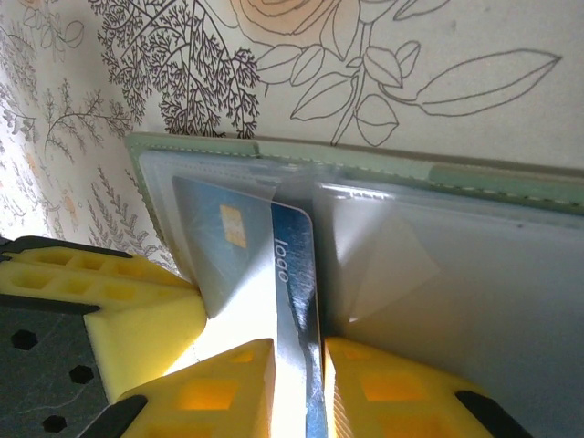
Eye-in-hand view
distance from the surface at <563, 251> to the surface at <395, 26>?
0.05 metres
Along the viewing direction, how far away is the surface at <563, 251>?
0.05 metres
What's the distance to the surface at <395, 26> from the camera position?
0.06 metres
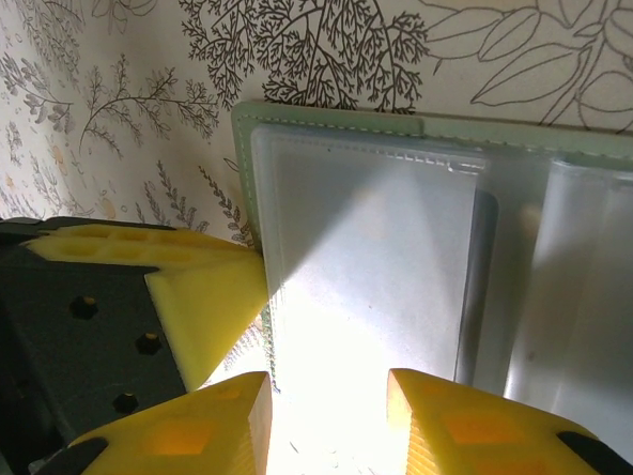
distance from the surface at <381, 181> to the surface at <345, 236>?
0.02 metres
Along the viewing direction, how far away is the surface at <345, 236>?
0.11 metres
What's the distance to the surface at <384, 79> from the camera position?
0.09 metres
